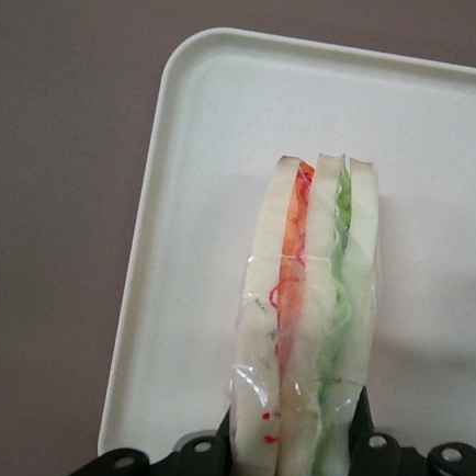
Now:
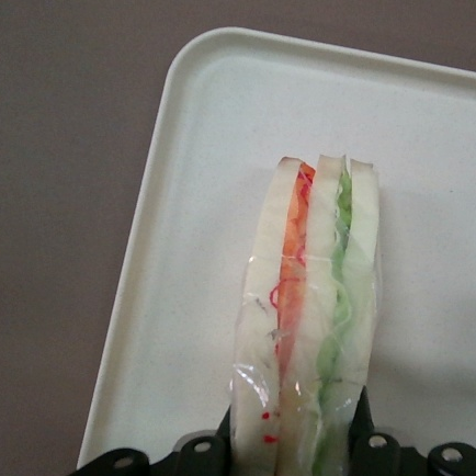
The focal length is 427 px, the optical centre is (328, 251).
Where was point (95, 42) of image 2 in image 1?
[91, 44]
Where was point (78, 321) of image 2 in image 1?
[90, 311]
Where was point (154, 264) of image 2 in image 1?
[158, 255]
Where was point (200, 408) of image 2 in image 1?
[207, 386]
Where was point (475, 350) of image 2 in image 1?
[459, 324]
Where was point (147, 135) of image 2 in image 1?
[146, 133]
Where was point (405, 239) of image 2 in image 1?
[392, 224]
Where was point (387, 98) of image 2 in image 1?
[372, 91]
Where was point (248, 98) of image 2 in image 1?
[240, 95]
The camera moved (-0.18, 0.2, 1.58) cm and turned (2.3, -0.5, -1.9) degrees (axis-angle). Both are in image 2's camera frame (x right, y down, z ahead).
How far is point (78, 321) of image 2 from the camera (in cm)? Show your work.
In image 1: (90, 311)
Lens distortion: small
Without the rotation = (90, 311) rotated by (-2.3, 0.5, 1.9) degrees = (91, 320)
Shift in x = 91 - 78 = 13 px
Pixels from centre = 91 - 328 = -237 px
Depth = (focal length × move right - pixels from centre × move ahead) / shift = (427 × (-0.18) - (-237) × 1.58) / 13 = (-76.86 - (-374.46)) / 13 = 297.6 / 13 = 22.9 cm
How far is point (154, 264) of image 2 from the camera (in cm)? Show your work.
In image 1: (158, 255)
Lens distortion: small
Without the rotation = (158, 255) rotated by (-2.3, 0.5, 1.9) degrees = (162, 267)
Shift in x = 162 - 154 = 8 px, too small to triangulate
Depth by eye ≈ 21.6 cm
